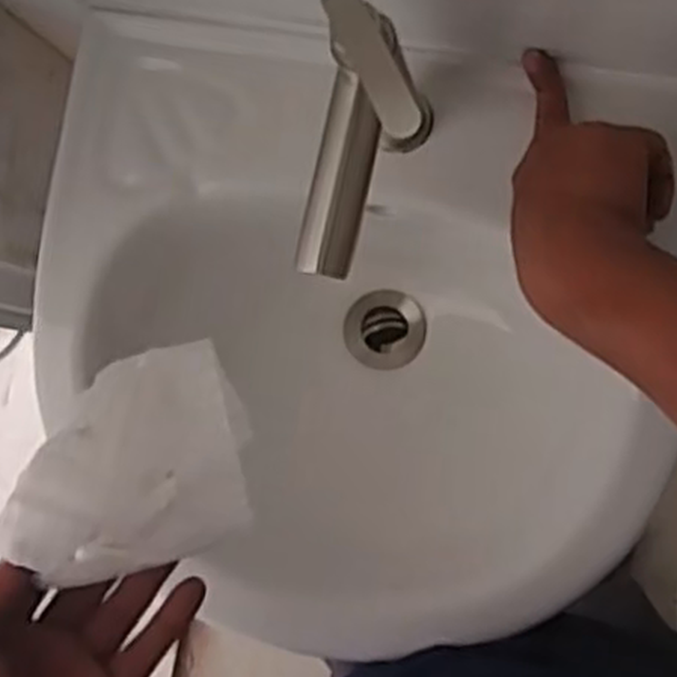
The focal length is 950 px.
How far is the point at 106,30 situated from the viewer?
589 millimetres

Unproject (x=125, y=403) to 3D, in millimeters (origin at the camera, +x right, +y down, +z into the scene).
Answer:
(-93, 28, 430)

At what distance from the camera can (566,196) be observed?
0.452 metres

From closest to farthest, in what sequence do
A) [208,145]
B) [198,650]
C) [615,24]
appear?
1. [615,24]
2. [208,145]
3. [198,650]

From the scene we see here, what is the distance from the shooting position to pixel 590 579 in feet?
1.797

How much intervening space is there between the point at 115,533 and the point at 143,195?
249 mm

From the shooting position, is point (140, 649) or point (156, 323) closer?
point (140, 649)

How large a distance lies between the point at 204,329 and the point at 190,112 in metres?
0.137

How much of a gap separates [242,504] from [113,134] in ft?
0.909

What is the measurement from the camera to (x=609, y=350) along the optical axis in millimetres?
406

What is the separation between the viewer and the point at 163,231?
0.609 m

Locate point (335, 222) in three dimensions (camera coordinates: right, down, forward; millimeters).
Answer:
(-1, -55, 448)

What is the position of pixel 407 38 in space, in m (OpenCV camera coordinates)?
(0.042, -0.181, 0.559)

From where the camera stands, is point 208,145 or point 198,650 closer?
point 208,145

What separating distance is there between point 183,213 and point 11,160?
0.627 feet

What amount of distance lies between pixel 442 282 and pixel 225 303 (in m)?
0.190

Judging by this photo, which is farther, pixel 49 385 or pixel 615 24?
pixel 49 385

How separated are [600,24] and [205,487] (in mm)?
343

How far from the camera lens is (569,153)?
1.527ft

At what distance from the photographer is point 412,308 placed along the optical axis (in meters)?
0.710

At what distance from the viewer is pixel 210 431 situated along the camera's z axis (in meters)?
0.434

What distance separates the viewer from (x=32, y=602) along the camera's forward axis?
0.452 meters

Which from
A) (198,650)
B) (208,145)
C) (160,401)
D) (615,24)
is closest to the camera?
(160,401)
